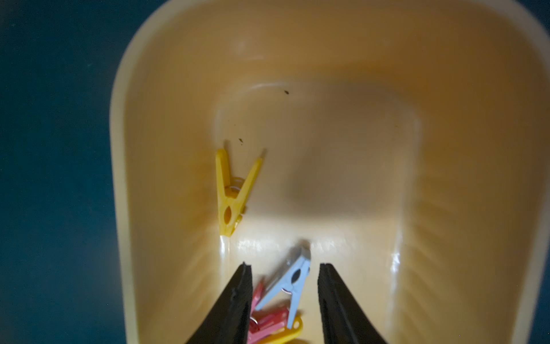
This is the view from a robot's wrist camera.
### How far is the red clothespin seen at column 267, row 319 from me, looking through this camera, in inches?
About 5.9 in.

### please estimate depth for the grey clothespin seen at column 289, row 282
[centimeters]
About 14.5 cm.

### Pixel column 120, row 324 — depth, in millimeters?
About 170 mm.

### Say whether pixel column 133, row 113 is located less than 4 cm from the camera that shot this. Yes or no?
No.

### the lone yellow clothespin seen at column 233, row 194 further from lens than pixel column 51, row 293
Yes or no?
No.

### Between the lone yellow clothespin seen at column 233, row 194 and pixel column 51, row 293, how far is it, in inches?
About 7.6 in.

